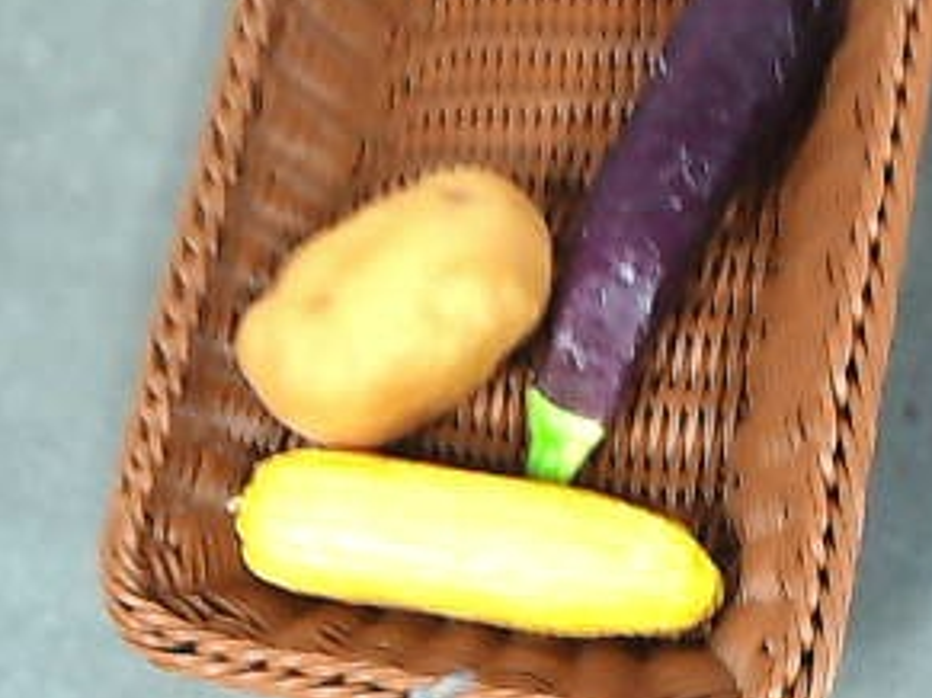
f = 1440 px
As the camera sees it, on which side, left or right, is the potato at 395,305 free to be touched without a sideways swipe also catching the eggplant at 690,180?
Left
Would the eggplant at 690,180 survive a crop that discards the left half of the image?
Yes
